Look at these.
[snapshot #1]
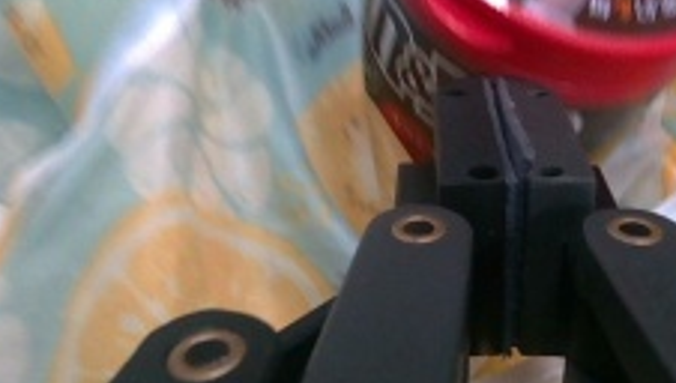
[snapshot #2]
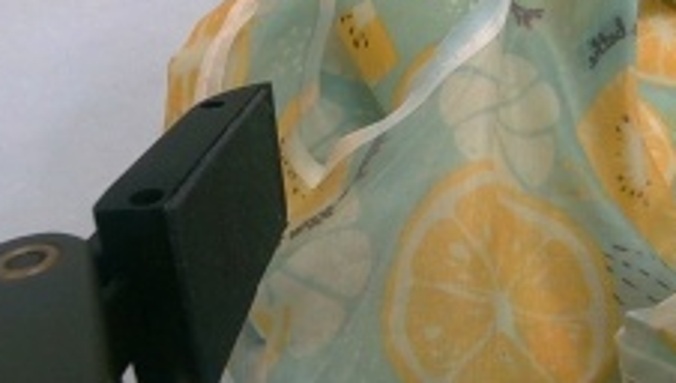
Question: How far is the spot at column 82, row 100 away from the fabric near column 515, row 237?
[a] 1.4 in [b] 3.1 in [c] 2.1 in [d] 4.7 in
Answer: [d]

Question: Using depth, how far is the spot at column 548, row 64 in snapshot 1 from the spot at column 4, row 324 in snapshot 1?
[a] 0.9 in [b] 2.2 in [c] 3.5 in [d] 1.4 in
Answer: [c]

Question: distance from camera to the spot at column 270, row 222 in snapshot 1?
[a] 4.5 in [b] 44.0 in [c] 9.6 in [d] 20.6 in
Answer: [a]

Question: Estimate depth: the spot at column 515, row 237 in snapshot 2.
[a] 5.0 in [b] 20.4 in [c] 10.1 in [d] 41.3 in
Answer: [a]

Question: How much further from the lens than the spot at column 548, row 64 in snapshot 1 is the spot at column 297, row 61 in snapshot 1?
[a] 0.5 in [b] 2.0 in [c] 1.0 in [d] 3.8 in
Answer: [c]

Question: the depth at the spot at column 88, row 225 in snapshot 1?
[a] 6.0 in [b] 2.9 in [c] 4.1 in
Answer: [c]

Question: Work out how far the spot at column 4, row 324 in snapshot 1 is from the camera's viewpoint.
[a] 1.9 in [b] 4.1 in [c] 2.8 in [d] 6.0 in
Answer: [b]

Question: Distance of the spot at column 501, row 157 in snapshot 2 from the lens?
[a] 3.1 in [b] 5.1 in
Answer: [b]

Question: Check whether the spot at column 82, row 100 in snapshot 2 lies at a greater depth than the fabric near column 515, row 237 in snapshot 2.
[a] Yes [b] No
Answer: [a]

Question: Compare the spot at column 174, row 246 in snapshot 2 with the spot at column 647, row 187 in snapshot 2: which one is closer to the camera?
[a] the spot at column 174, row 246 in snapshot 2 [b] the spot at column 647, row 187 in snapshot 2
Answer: [a]

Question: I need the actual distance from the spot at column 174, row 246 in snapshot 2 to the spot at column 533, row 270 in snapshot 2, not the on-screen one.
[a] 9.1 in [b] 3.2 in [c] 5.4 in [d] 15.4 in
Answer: [b]

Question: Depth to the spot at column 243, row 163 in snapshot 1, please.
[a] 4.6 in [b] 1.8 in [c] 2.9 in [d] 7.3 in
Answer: [a]

